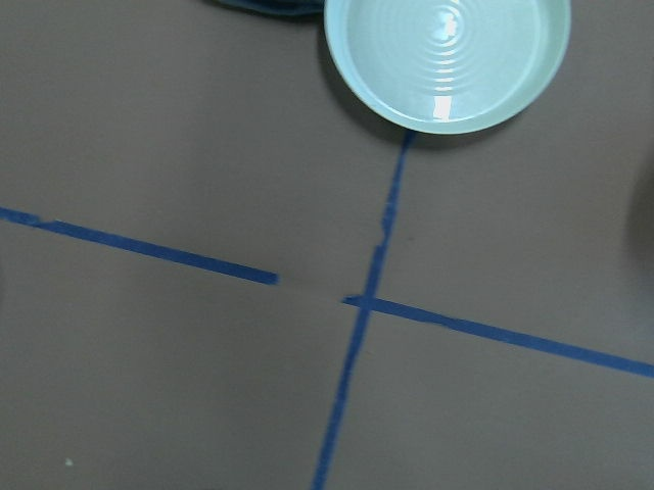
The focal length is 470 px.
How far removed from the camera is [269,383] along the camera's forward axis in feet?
1.215

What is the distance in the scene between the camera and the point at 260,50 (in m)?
0.381

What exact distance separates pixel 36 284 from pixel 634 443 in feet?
1.604

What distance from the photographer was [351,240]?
0.375 m

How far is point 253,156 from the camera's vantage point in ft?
1.242

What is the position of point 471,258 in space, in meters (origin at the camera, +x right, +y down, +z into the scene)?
(0.113, 0.012, 0.374)

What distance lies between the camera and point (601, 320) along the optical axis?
14.64 inches

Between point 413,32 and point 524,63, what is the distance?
0.091 meters

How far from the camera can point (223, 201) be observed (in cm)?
37.7

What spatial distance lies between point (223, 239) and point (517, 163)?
9.54 inches

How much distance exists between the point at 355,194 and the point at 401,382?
152mm

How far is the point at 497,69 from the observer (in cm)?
37.7

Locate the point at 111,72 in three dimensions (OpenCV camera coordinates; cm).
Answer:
(-17.5, -13.8, 38.2)

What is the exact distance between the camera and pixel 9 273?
1.236 ft

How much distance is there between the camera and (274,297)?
1.227ft

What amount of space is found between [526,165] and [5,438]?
1.531ft

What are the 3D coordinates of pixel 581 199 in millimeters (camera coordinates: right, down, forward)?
(202, -35, 375)

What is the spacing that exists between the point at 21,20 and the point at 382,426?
438 millimetres
